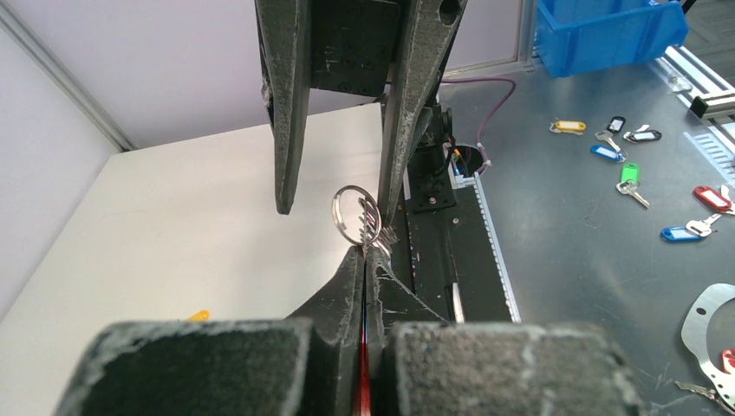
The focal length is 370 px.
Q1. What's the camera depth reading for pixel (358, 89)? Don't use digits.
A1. one hundred eighty-nine millimetres

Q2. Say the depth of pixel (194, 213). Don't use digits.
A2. seven hundred thirty-six millimetres

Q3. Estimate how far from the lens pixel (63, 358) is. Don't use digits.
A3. five hundred eighty-one millimetres

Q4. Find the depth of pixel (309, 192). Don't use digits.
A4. seven hundred five millimetres

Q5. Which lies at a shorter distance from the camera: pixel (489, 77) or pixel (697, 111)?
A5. pixel (697, 111)

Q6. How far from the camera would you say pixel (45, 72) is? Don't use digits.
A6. eight hundred twelve millimetres

